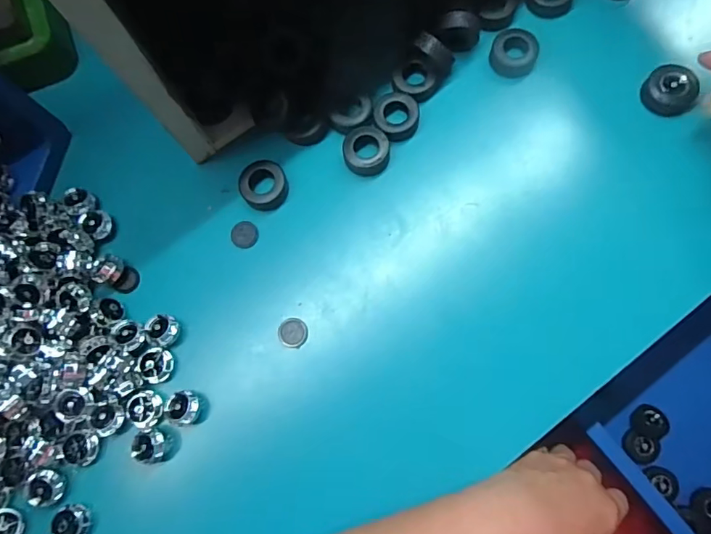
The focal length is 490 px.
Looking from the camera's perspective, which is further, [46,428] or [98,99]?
[98,99]

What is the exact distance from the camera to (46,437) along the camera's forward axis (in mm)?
361

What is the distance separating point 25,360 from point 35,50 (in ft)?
0.91

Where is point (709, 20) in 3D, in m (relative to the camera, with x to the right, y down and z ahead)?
(0.321, -0.223, 0.444)

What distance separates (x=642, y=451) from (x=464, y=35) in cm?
49.5

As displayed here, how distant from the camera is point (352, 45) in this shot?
395 millimetres

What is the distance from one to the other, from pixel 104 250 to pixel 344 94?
23.3 cm

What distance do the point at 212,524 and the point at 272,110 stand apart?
43.6 centimetres

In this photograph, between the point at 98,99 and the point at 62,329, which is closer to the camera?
the point at 62,329

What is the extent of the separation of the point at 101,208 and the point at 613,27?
0.51m

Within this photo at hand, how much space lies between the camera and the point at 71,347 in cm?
35.8

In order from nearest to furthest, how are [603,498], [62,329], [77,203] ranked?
[603,498] < [62,329] < [77,203]

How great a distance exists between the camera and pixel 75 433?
362mm

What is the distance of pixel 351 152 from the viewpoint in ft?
1.27

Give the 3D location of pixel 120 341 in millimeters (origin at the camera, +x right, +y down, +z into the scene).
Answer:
(-177, 56, 368)

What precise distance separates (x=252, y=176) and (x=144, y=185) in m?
0.10

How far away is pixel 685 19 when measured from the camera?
45.2 cm

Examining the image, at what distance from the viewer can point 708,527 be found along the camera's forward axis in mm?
545

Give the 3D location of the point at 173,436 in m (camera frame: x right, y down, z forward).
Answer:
(-0.135, 0.126, 0.363)

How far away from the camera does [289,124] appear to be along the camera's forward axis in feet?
1.29

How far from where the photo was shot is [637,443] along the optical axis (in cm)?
56.4

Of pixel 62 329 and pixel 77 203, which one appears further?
pixel 77 203

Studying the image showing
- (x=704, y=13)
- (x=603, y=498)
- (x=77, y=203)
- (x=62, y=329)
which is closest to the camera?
(x=603, y=498)
